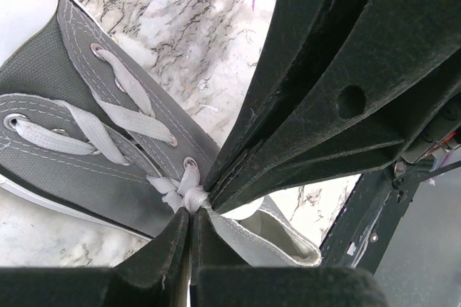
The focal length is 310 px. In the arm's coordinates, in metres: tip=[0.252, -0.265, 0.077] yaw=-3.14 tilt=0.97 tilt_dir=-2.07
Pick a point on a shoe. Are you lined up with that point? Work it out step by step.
Shoe: pixel (33, 103)
Spot straight below the gripper: (162, 205)
Gap right in the image ≈ -0.064 m
Gap up in the image ≈ 0.049 m
Image right, in the arm's axes = (cos(yaw), sin(yaw)) = (cos(-3.14), sin(-3.14)) = (-1.000, -0.002)
Image up, in the arm's axes = (-sin(yaw), cos(yaw)) = (0.002, -1.000)
Move = gap right × image right + gap up × image up = -0.064 × (-1.000, -0.002) + 0.049 × (0.002, -1.000) = (0.064, -0.049) m
New position = tip + move = (0.252, -0.265) + (0.064, -0.049) = (0.316, -0.314) m
Distance to move = √(0.064² + (-0.049)²) = 0.081 m
Lined up (within 0.02 m)? 0.081 ≥ 0.02, so no
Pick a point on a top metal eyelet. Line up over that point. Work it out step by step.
Top metal eyelet: pixel (10, 121)
Spot straight below the gripper: (162, 205)
Gap right in the image ≈ -0.072 m
Gap up in the image ≈ 0.042 m
Image right, in the arm's axes = (cos(yaw), sin(yaw)) = (cos(-3.14), sin(-3.14)) = (-1.000, -0.002)
Image up, in the arm's axes = (-sin(yaw), cos(yaw)) = (0.002, -1.000)
Move = gap right × image right + gap up × image up = -0.072 × (-1.000, -0.002) + 0.042 × (0.002, -1.000) = (0.072, -0.042) m
New position = tip + move = (0.252, -0.265) + (0.072, -0.042) = (0.324, -0.307) m
Distance to move = √(0.072² + (-0.042)²) = 0.083 m
Lined up already (within 0.02 m)? 0.083 ≥ 0.02, so no
